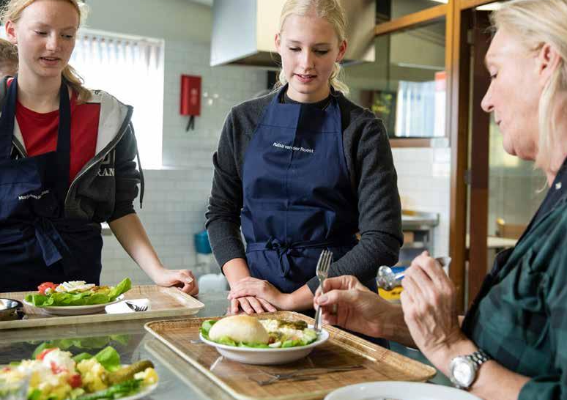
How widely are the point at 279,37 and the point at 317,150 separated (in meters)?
0.39

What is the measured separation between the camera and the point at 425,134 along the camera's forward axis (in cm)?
600

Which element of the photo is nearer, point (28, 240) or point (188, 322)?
point (188, 322)

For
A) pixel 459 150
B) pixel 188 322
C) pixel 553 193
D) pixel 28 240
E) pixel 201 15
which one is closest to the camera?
pixel 553 193

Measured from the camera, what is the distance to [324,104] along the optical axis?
2.25 m

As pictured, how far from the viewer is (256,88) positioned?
8.21 meters

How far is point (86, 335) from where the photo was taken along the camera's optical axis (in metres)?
1.68

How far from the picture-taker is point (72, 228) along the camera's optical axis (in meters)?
2.28

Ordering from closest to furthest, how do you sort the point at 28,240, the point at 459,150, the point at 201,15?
the point at 28,240 < the point at 459,150 < the point at 201,15

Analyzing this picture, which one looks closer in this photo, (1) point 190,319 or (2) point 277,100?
(1) point 190,319

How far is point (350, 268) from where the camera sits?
205cm

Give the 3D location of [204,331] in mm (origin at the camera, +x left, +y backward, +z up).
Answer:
(170, -1526, -284)

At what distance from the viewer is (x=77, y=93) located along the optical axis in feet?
7.86

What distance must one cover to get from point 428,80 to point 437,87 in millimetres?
653

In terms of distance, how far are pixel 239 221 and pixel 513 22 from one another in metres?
1.28

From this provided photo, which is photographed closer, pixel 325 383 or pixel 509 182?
pixel 325 383

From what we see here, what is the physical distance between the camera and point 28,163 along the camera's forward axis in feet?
7.29

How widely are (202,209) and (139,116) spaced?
1228mm

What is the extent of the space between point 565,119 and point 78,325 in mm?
1250

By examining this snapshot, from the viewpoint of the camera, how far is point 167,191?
296 inches

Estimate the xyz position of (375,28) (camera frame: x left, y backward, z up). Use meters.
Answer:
(-0.79, -6.09, 1.48)

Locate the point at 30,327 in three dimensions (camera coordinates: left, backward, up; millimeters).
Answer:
(629, -1760, -316)

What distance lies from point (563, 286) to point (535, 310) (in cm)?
10
